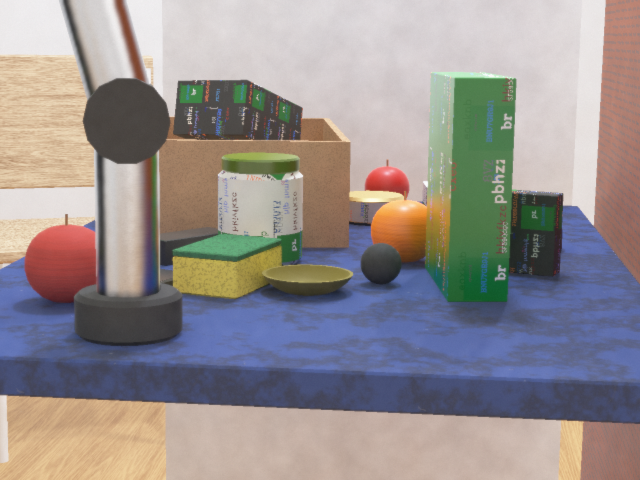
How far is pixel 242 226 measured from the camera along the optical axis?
1218mm

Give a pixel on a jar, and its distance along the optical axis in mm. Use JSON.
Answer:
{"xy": [262, 199], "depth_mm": 1211}

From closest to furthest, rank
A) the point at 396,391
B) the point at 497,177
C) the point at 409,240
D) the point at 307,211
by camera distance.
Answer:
the point at 396,391 → the point at 497,177 → the point at 409,240 → the point at 307,211

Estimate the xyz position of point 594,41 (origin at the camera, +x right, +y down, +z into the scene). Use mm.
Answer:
(1040, -752, 4537)

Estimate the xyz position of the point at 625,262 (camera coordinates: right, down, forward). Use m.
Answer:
(0.366, 0.027, 1.433)

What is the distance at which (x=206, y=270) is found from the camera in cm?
108.8

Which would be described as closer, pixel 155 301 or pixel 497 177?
pixel 155 301

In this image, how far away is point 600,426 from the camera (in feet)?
5.257

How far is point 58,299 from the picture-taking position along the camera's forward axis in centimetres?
104.1

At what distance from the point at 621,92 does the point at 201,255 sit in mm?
673

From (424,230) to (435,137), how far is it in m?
0.115

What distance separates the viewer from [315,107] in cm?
191.5

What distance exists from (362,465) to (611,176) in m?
0.707

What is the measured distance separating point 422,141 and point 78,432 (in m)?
1.253

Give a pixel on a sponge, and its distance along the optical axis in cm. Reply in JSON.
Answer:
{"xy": [225, 265], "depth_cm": 108.0}

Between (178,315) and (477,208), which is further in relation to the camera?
(477,208)

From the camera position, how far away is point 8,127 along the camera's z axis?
9.233ft

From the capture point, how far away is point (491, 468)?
1.985 metres

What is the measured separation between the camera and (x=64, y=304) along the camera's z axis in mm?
1054
